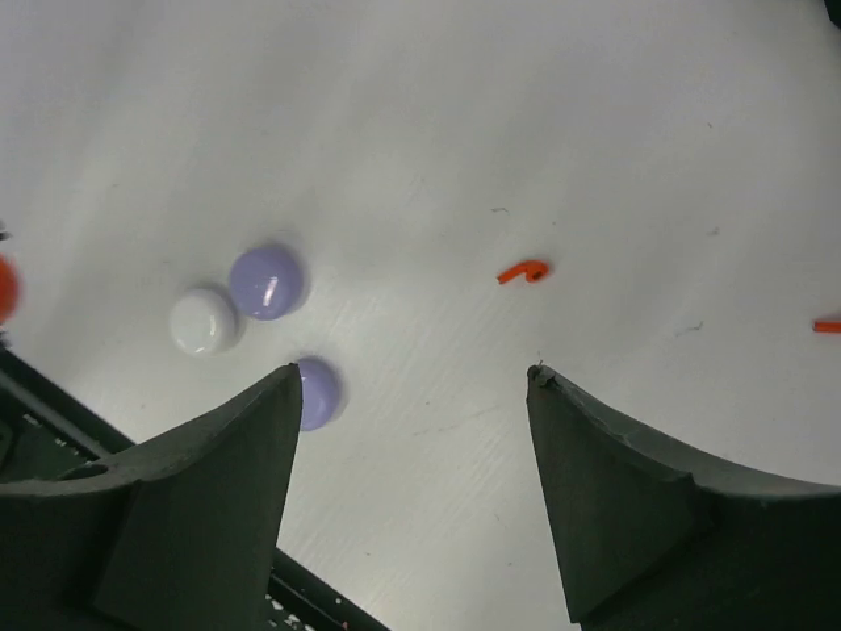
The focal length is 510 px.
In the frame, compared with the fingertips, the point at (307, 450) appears lower.
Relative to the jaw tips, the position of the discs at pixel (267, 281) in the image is higher.
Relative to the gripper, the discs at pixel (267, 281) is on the left.
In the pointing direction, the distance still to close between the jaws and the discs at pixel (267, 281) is 15 cm.
